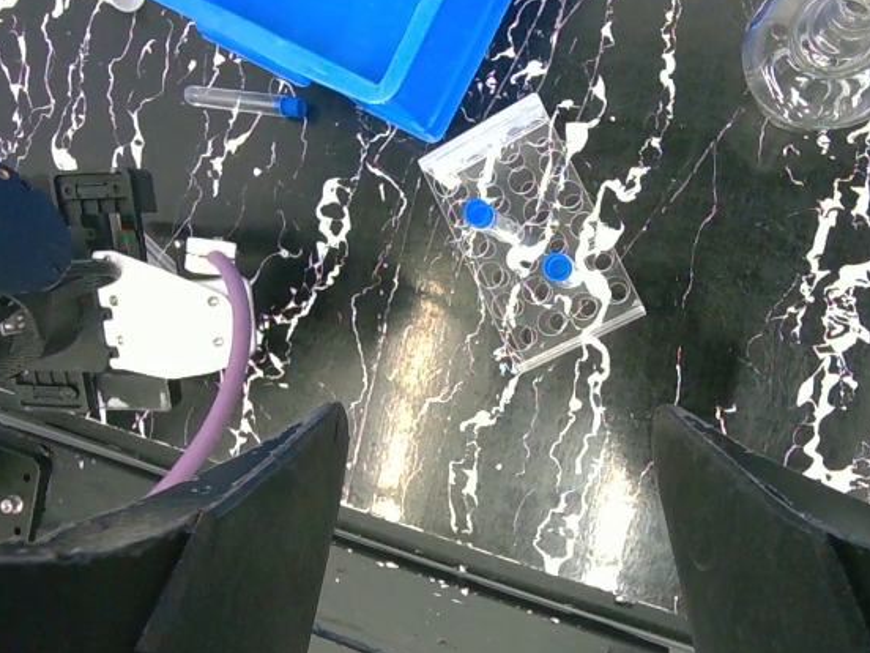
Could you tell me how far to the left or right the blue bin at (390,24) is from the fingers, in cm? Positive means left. 7
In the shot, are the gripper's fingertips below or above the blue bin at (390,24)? below
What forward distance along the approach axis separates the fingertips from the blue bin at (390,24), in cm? 31
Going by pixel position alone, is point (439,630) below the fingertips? yes
